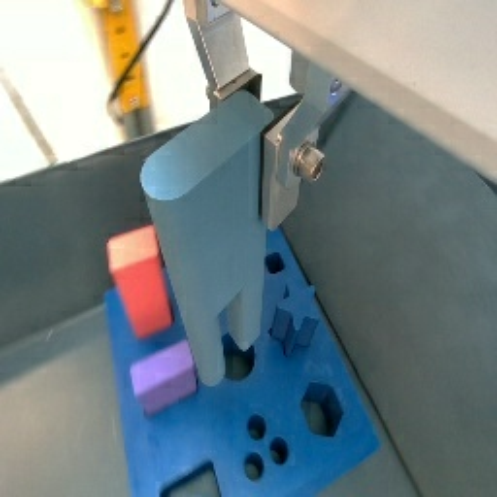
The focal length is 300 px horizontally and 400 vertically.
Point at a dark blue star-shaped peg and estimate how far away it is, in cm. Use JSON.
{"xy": [296, 321], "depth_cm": 29.5}
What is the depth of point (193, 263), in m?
0.136
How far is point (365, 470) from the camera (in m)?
0.328
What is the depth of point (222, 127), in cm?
12.6
